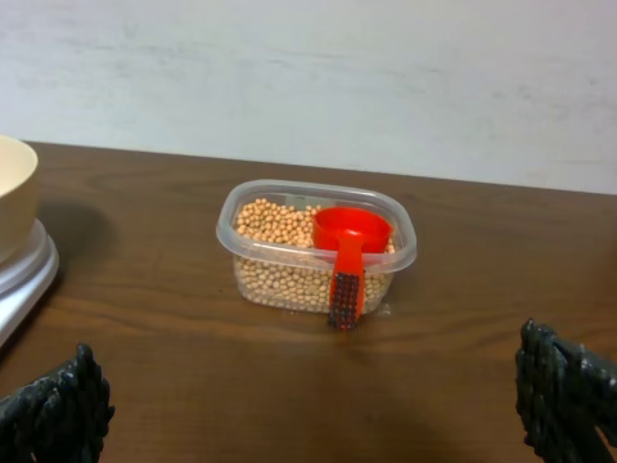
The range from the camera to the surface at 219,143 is 58.9cm.
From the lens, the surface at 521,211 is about 56.4cm away.
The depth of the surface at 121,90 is 54.8cm.
